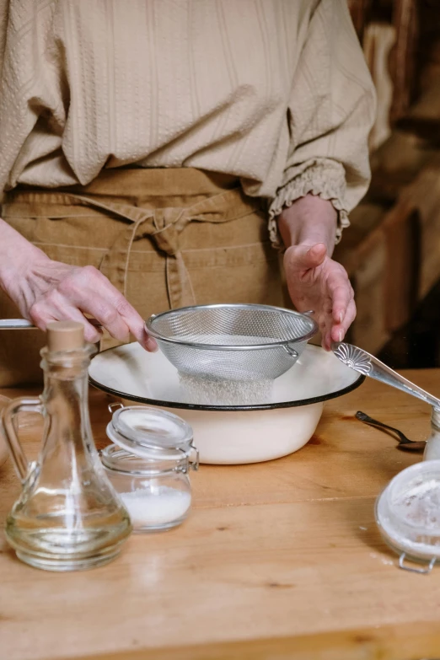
> the depth at the white enamel bowl at <230, 421>?
1.27m
> the depth at the glass jar lid at <150, 431>?
1.15m
> the depth at the metal sieve?
1.44m
> the depth at the glass jar with clip lid at <151, 465>?
1.14m
> the depth at the metal spoon at <401, 436>?
1.38m
> What's the physical length of the glass jar lid at <150, 431>?
0.08m
> What is the length of the white enamel bowl at <230, 421> at its widest or tallest, whichever is longer?
0.29m
